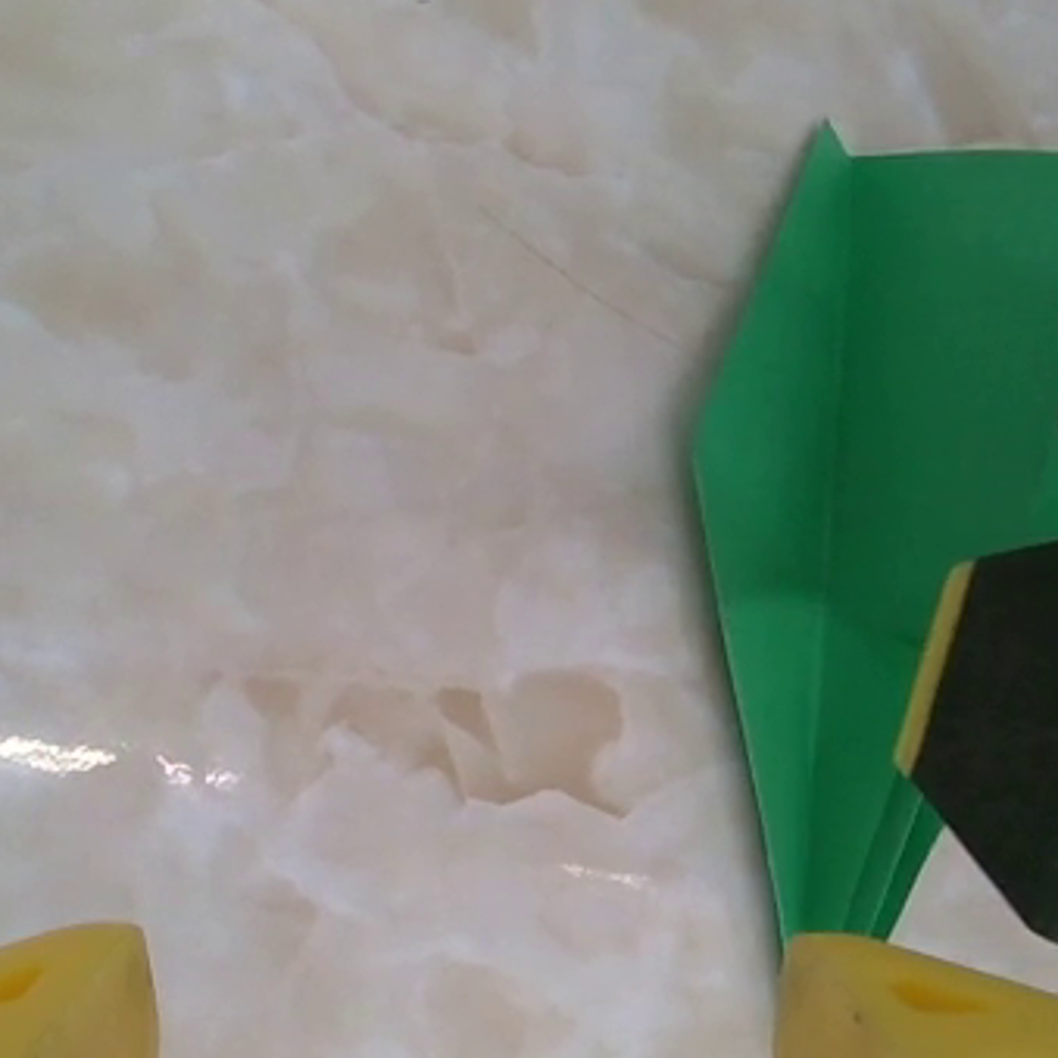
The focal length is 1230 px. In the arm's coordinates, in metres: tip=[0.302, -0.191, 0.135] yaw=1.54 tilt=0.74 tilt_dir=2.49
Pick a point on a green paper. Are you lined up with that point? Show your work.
Green paper: at (878, 444)
Where the gripper would land if lowered straight down: (117, 830)
Gap right in the picture ≈ 0.155 m
Gap up in the picture ≈ 0.077 m
Picture right, in the arm's axes = (cos(yaw), sin(yaw)) = (cos(1.54), sin(1.54)) = (0.031, 1.000)
Picture up, in the arm's axes = (-sin(yaw), cos(yaw)) = (-1.000, 0.031)
Move = gap right * picture right + gap up * picture up = 0.155 * (0.031, 1.000) + 0.077 * (-1.000, 0.031) = (-0.072, 0.157) m
Target = tip + move = (0.302, -0.191) + (-0.072, 0.157) = (0.230, -0.034) m
Length of the move = sqrt((-0.072)^2 + 0.157^2) = 0.173 m
Lined up (within 0.02 m)? 0.173 >= 0.02, so no
